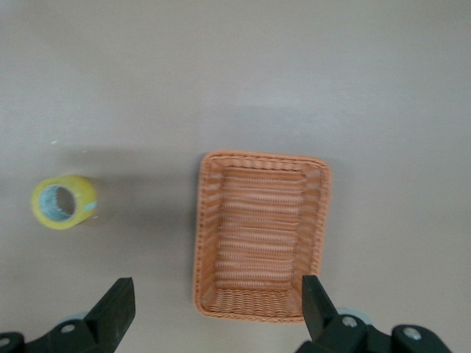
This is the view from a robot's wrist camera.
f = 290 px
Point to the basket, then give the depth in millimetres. column 261, row 156, 535mm
